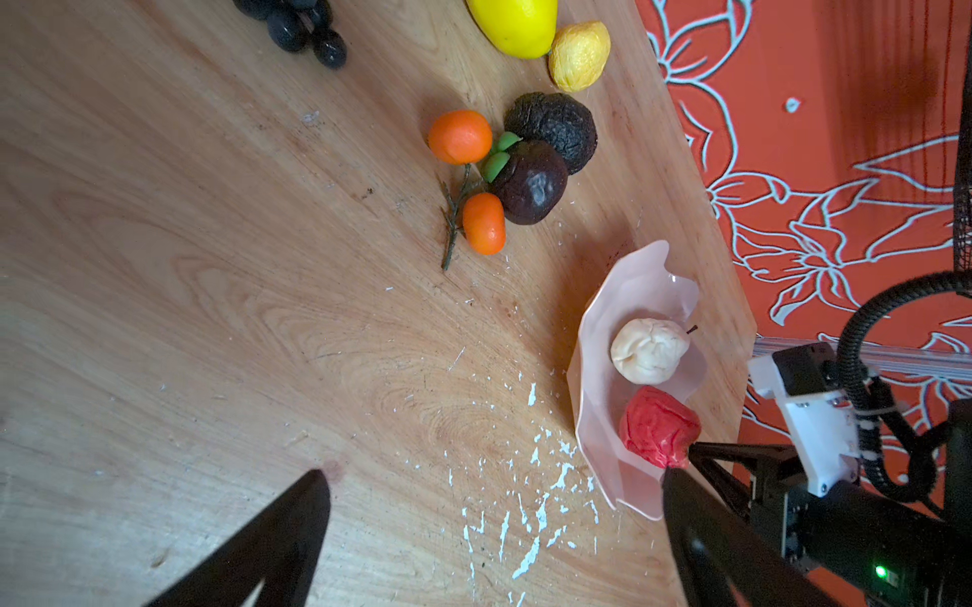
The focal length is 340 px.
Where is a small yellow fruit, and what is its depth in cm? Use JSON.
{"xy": [578, 54], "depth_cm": 30.1}
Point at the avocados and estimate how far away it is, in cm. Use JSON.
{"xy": [552, 129], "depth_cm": 27.1}
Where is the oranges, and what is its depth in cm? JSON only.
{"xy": [459, 137], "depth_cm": 22.3}
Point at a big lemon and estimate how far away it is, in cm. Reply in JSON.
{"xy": [513, 23], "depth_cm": 25.2}
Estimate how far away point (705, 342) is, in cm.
60.5
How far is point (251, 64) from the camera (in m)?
0.18
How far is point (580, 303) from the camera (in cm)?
36.7
